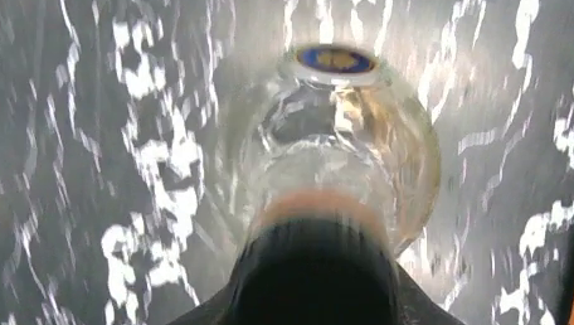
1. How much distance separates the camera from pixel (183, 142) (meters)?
Roughly 0.370 m
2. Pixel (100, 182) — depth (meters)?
Roughly 0.376 m
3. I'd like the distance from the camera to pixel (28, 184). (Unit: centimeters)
Roughly 37.9 cm
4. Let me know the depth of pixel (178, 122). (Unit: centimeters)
Roughly 36.8 cm
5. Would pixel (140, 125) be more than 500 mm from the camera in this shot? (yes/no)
No
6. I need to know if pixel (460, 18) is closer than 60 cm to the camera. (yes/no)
Yes
